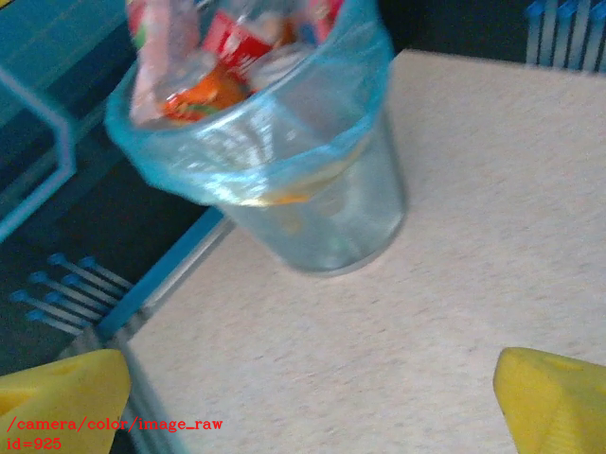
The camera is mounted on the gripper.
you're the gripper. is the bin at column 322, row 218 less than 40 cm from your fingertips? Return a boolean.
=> True
